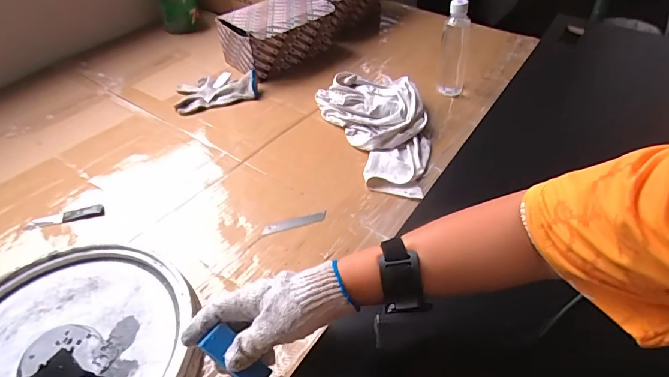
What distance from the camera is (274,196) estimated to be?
0.68 metres

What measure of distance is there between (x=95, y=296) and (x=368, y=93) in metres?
0.58

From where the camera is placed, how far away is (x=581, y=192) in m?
0.31

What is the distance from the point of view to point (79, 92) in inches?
36.90

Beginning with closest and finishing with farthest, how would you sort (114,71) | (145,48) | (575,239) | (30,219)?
(575,239) < (30,219) < (114,71) < (145,48)

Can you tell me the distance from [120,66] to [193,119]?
0.33 meters

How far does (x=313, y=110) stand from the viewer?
2.851 feet

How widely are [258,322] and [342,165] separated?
0.42 m

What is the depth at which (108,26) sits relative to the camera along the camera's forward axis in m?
1.22

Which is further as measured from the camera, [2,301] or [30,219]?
[30,219]

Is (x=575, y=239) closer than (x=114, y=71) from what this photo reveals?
Yes

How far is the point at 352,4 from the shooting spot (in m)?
1.12

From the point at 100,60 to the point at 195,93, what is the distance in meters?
0.32

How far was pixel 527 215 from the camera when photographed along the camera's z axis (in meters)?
0.35

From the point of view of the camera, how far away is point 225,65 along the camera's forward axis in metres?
1.03

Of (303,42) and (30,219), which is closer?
(30,219)

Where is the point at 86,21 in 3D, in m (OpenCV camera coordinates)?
(-0.701, -0.470, 1.169)

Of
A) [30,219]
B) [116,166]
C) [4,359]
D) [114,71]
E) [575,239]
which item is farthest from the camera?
[114,71]

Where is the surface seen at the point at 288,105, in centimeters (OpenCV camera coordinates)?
(-10.0, -17.8, 88.7)

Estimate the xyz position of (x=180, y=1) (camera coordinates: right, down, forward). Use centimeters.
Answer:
(-41.1, -49.7, 110.2)

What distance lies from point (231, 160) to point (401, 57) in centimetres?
63.6

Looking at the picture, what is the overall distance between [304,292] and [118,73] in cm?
87.0

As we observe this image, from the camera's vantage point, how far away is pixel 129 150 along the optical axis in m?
0.78
